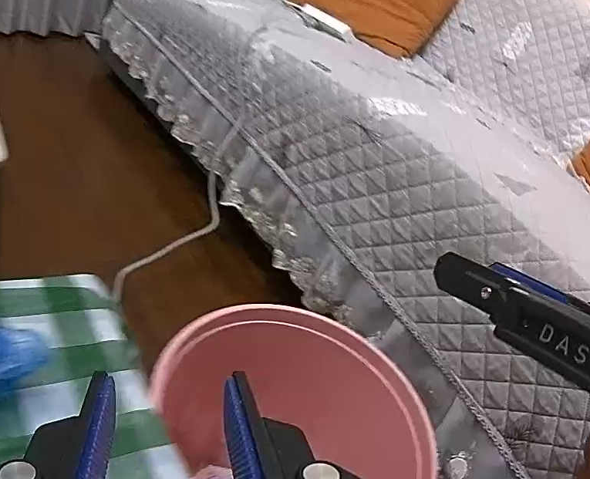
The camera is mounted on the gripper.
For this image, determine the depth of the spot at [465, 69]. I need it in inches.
48.2 inches
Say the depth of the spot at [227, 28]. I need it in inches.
36.1 inches
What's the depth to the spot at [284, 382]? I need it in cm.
47.7 centimetres
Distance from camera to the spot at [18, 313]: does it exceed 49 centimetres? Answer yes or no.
no
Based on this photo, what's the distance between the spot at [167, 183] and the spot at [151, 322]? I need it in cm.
46.8 centimetres
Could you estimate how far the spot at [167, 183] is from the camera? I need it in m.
1.105 metres
